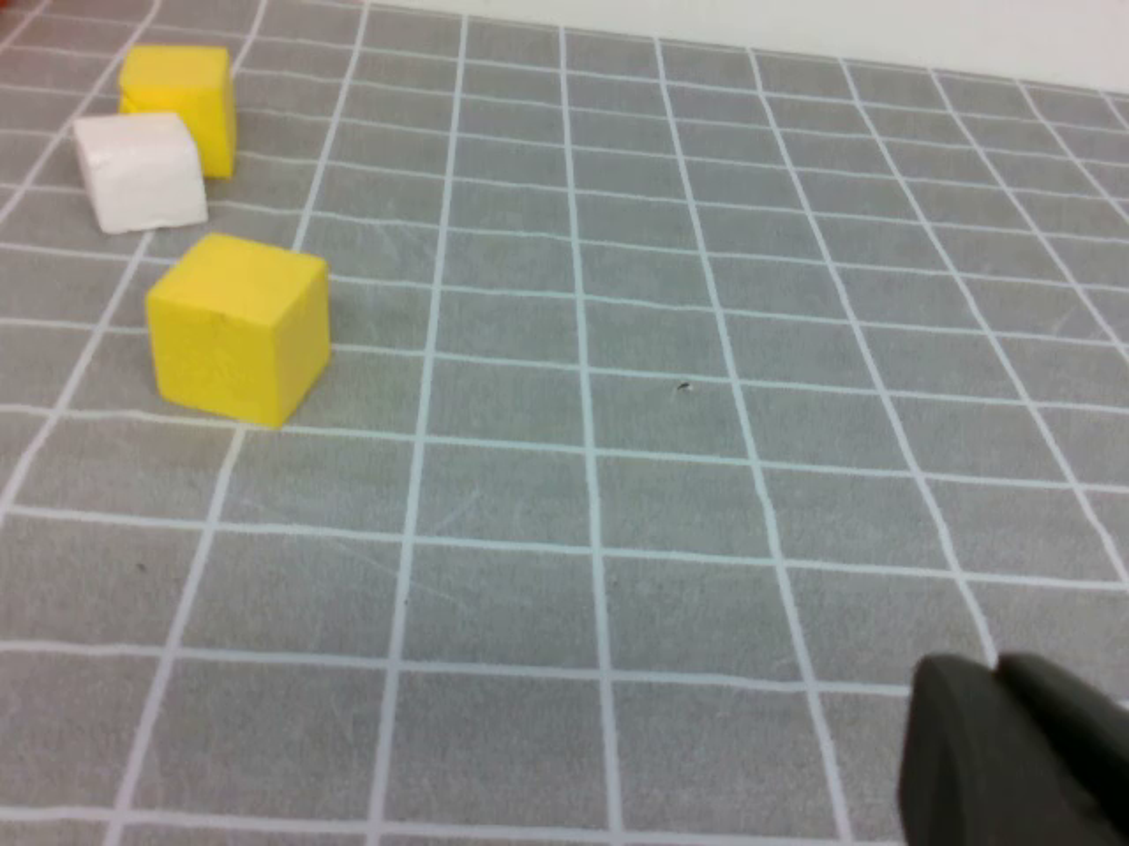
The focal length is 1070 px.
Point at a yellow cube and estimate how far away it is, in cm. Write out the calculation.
Position in the image: (240, 312)
Opposite edges: (146, 306), (328, 350)
Apparent size = sqrt((328 - 146)^2 + (350 - 306)^2) = 187 px
True size: about 5.2 cm
Distance = focal length * true size / apparent size = 1070 * 5.2 / 187 = 29.8 cm
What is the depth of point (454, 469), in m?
0.295
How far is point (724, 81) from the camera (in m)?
0.527
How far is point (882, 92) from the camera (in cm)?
54.3
